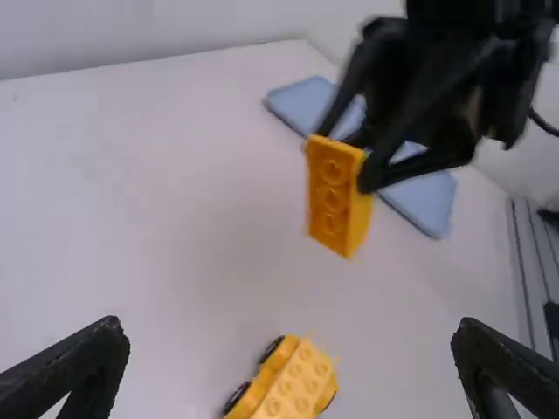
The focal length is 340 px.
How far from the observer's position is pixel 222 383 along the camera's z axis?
25.8 centimetres

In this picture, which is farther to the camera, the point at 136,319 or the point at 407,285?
the point at 407,285

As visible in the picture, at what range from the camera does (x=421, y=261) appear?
492 mm

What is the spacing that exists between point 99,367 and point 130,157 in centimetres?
32.2

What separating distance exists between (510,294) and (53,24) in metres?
0.739

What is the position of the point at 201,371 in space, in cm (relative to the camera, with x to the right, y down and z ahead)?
(-6.5, 12.0, 25.7)

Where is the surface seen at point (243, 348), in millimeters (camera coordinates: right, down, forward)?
(-37, 114, 284)

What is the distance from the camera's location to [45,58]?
1.313ft

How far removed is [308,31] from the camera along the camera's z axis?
2.954 ft

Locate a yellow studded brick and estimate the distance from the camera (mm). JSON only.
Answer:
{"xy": [334, 196], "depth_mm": 177}

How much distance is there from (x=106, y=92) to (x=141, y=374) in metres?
0.338

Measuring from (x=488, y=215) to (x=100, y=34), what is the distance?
77.1 centimetres

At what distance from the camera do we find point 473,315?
466mm

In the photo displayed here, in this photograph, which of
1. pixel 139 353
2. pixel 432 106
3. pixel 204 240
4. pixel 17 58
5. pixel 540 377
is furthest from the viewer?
pixel 17 58

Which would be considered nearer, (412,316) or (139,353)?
(139,353)

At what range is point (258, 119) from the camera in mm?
541

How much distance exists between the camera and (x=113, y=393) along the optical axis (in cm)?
8.8

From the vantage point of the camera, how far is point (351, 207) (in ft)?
0.567
